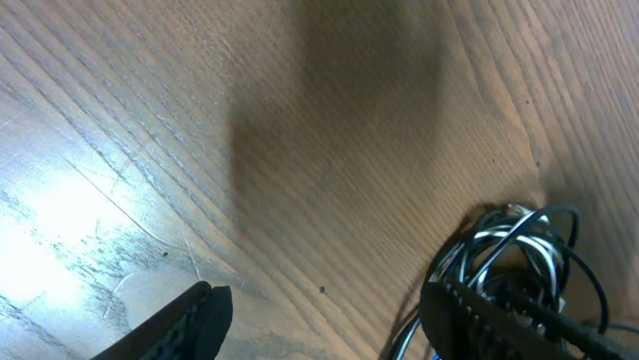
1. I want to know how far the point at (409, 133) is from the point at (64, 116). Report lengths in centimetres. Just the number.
17.4
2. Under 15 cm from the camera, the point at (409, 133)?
no
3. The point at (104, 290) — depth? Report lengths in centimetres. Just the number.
16.6
